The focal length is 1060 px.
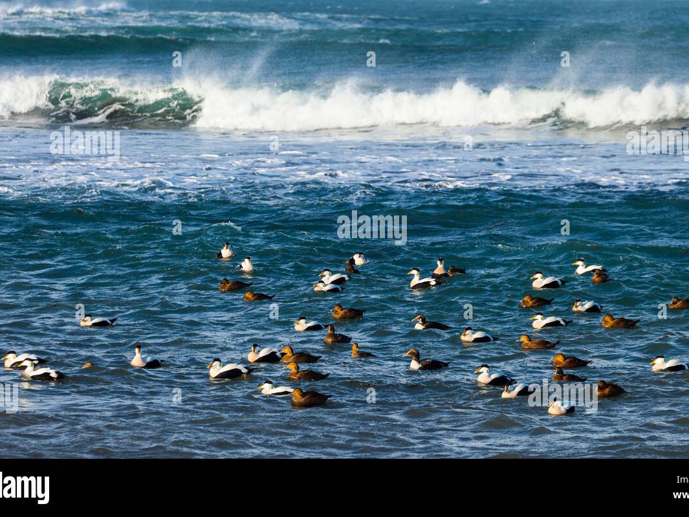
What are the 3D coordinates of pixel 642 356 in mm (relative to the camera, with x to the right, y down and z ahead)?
(5164, 1696, 18278)

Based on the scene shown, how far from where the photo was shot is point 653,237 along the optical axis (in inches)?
994

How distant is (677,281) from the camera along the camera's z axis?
22.2 metres

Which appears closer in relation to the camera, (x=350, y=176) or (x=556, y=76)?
(x=350, y=176)

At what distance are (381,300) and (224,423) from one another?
6.85 m

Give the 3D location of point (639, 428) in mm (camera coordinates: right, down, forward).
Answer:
(4263, 2459, 15223)

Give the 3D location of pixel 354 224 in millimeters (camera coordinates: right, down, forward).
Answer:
(266, -880, 27237)

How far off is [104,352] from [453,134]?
23394mm

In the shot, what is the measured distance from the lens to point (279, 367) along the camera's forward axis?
1816cm

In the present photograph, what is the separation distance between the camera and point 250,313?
69.6 feet

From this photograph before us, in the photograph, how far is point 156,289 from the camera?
22.5m

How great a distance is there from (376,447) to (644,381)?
16.5 feet

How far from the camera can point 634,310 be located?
20.8 metres

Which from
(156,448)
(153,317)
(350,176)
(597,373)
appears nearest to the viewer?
(156,448)

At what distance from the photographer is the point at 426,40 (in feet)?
204

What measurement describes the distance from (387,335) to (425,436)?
4.91 m

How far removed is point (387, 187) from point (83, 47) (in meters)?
33.7

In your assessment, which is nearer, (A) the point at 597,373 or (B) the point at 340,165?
(A) the point at 597,373

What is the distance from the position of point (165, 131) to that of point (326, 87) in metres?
9.58

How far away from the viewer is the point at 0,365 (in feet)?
59.3

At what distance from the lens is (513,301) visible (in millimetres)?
21559

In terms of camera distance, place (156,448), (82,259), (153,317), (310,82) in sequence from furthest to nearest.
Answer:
(310,82) → (82,259) → (153,317) → (156,448)

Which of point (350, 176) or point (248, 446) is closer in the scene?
point (248, 446)
